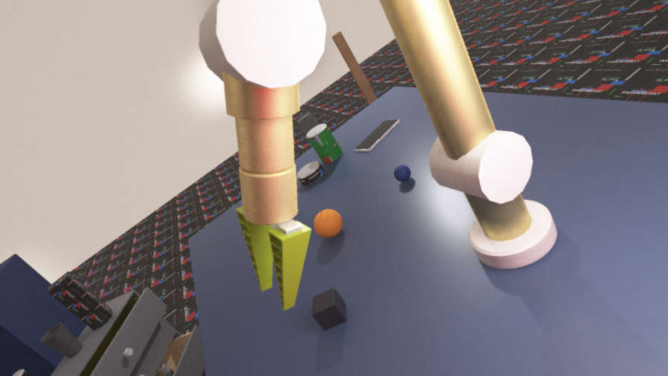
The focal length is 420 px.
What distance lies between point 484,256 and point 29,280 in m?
2.036

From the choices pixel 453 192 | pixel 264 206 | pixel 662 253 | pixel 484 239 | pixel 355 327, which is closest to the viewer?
pixel 264 206

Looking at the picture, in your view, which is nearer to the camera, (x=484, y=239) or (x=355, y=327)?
(x=484, y=239)

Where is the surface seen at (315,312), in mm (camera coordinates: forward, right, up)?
(714, -31, -211)

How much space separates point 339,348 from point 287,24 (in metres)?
0.517

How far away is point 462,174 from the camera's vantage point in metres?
0.570

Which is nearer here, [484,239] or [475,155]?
[475,155]

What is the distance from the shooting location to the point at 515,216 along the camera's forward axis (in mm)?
607

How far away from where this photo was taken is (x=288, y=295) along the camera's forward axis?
480 mm

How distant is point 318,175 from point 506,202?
74.1 cm

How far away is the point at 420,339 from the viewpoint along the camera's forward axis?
0.613 meters

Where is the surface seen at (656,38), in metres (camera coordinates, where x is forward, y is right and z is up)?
(2.294, 1.754, 0.813)

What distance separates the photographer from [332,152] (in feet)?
4.309

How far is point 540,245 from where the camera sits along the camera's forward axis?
1.975 feet

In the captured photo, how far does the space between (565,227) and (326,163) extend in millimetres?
806

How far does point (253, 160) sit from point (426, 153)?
2.333 feet

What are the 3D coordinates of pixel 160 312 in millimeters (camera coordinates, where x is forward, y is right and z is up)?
(1615, -664, -475)

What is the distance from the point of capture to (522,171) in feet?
1.877

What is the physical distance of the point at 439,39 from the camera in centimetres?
49.5

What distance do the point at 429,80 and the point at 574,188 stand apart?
0.348 m

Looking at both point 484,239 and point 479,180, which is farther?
point 484,239

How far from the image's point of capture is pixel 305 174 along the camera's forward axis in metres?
1.271

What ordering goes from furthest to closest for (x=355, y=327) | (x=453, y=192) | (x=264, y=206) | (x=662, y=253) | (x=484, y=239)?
(x=453, y=192)
(x=355, y=327)
(x=484, y=239)
(x=662, y=253)
(x=264, y=206)
